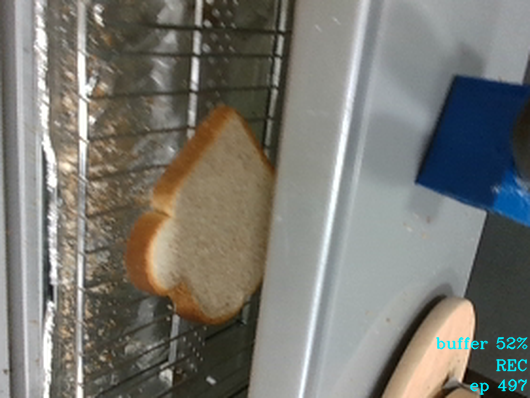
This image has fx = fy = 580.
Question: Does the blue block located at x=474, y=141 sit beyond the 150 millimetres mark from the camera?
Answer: yes

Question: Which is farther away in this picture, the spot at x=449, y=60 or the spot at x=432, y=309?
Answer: spot at x=432, y=309

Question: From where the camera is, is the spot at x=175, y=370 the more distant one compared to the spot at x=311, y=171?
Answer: yes

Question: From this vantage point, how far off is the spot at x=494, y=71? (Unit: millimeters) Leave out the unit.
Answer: 289

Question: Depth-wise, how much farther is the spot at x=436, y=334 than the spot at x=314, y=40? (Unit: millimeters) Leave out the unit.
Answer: 105

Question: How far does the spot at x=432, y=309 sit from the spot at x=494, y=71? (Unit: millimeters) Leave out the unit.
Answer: 136

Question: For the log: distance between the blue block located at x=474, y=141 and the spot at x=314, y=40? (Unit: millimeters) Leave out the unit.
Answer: 85

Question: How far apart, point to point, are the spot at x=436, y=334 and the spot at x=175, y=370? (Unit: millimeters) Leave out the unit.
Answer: 215

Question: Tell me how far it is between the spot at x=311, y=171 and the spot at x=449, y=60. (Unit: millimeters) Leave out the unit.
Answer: 86

